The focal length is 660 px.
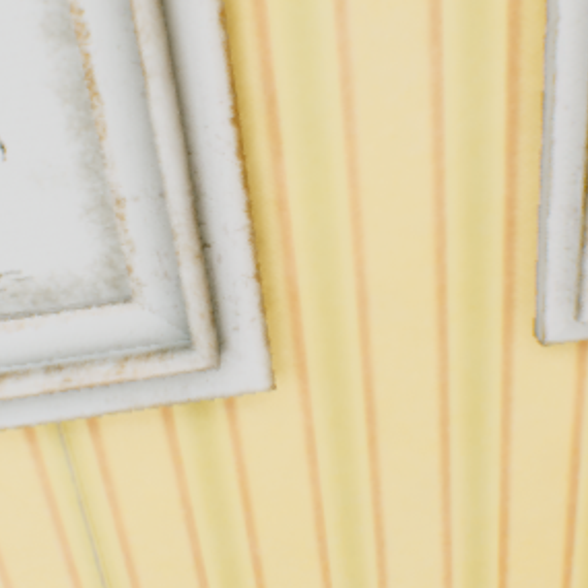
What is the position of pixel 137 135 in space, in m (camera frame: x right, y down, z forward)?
(-0.15, -0.15, 0.58)

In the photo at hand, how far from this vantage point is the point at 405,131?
0.66 metres

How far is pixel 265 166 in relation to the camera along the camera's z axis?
654 mm

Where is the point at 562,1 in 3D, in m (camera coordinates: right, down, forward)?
(0.24, -0.27, 0.61)

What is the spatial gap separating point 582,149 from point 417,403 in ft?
1.09

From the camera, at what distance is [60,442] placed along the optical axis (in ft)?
2.52

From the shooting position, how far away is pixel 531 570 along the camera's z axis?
3.17 feet

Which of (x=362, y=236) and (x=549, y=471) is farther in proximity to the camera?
(x=549, y=471)

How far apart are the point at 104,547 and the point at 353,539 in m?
0.32

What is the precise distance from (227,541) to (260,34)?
0.62 meters

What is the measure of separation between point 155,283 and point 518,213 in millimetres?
386

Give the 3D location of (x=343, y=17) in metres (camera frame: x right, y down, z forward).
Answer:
(0.04, -0.26, 0.60)

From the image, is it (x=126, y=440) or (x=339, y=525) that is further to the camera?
(x=339, y=525)

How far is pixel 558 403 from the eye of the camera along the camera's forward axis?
84 cm

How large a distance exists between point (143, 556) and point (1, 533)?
7.1 inches

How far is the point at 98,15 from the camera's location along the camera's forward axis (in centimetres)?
53

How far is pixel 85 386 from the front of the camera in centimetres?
67

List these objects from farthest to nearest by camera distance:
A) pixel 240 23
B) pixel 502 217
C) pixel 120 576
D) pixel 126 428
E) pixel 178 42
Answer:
pixel 120 576
pixel 126 428
pixel 502 217
pixel 240 23
pixel 178 42

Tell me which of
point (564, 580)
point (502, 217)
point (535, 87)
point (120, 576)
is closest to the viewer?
point (535, 87)

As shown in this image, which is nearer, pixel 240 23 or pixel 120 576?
pixel 240 23

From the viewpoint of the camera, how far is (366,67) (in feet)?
2.05

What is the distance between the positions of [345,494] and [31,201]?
524 mm

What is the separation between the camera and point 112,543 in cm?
85
